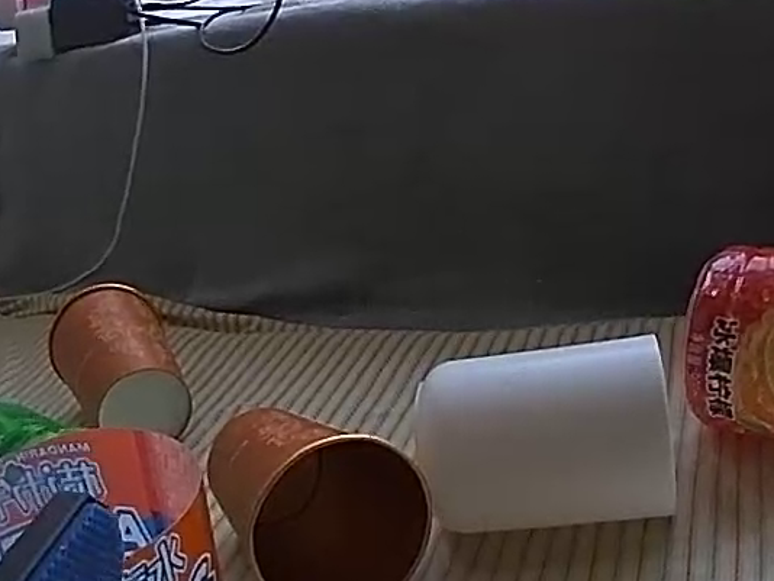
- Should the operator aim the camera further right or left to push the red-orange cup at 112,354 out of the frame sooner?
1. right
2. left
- 1.
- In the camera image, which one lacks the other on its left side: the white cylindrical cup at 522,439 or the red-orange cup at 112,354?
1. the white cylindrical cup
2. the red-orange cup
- 2.
